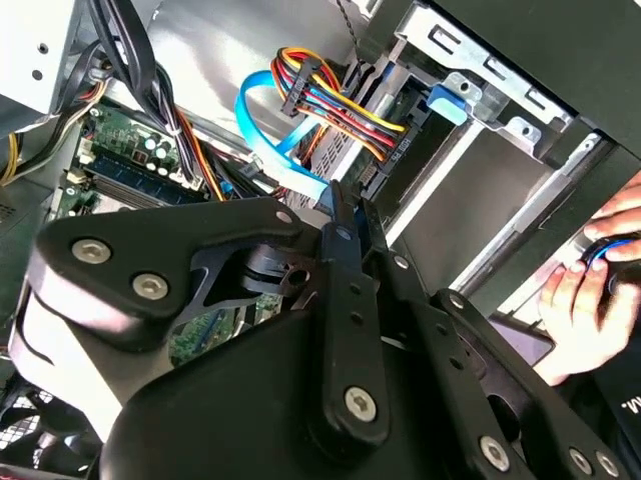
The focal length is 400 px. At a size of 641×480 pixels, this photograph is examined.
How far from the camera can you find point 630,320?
1.240ft

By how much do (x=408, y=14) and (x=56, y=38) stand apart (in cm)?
12.1

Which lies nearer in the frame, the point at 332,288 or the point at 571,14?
the point at 332,288

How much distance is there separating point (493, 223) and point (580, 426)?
0.148 m

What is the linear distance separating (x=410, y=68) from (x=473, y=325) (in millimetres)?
116

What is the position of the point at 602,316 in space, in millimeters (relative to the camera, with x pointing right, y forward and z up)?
(276, 382, -77)

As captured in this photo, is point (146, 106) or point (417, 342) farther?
point (146, 106)

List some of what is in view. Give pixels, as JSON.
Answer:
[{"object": "flat blue data cable", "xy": [263, 142]}]

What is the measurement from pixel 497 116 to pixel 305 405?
0.150m

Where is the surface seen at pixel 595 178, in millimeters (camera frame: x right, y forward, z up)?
(117, 166, 25)

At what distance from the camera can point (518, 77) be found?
147 mm

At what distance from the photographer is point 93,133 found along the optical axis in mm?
292

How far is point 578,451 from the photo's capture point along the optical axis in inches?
3.09

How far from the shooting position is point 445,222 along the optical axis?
0.269 metres

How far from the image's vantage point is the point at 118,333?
6.6 cm

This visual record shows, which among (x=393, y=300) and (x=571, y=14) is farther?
(x=571, y=14)

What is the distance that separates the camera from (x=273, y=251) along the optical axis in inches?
4.22

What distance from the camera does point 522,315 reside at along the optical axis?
455 millimetres
